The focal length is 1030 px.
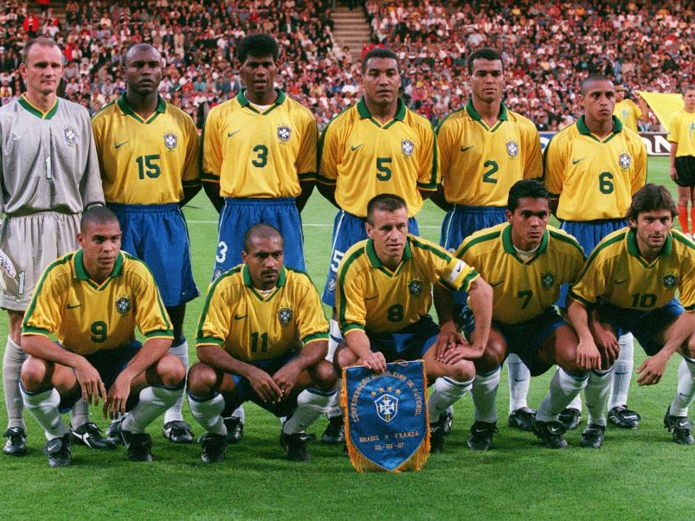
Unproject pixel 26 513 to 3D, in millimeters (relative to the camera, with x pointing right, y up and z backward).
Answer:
(-1346, -1061, -4292)

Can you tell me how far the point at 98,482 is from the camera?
4740 mm

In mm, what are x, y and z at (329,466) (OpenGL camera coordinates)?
(-90, -1018, -5085)

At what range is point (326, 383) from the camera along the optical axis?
5058 mm

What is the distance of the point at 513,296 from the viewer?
18.2 feet

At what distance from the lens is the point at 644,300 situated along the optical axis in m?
5.57

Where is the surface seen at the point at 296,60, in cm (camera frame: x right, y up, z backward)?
(-153, 599, -3071)

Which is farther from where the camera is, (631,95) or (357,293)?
(631,95)

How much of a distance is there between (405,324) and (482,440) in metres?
0.73

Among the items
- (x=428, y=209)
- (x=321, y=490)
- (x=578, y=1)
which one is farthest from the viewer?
(x=578, y=1)

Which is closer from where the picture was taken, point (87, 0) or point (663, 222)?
point (663, 222)

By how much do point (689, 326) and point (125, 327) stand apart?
291 centimetres

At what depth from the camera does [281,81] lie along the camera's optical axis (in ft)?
98.0

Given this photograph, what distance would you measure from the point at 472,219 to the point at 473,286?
98cm

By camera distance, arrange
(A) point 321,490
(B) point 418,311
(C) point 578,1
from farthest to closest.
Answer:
(C) point 578,1, (B) point 418,311, (A) point 321,490

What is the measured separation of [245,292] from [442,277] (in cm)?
103

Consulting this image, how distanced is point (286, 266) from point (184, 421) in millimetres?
1184

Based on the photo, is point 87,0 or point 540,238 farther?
point 87,0

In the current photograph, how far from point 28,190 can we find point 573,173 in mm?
3187

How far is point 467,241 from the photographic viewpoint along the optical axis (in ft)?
18.2

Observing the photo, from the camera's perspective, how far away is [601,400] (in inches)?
214

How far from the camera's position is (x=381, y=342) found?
18.1ft

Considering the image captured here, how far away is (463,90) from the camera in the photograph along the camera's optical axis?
2974 centimetres
